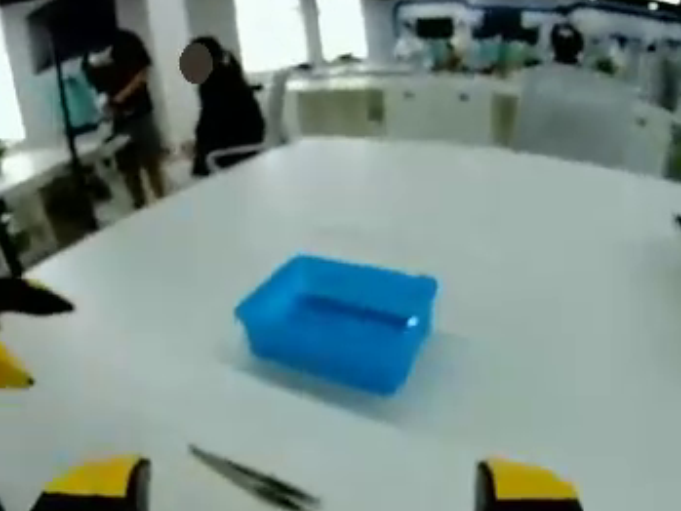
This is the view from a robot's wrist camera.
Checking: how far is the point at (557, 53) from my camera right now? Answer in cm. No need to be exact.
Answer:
440 centimeters
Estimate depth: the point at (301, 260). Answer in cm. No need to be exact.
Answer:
47 centimeters
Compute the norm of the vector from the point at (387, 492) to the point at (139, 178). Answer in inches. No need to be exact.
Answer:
106 inches
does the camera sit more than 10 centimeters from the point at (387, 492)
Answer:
yes
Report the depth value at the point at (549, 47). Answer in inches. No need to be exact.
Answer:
175 inches
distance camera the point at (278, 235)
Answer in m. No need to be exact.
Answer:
0.66 meters
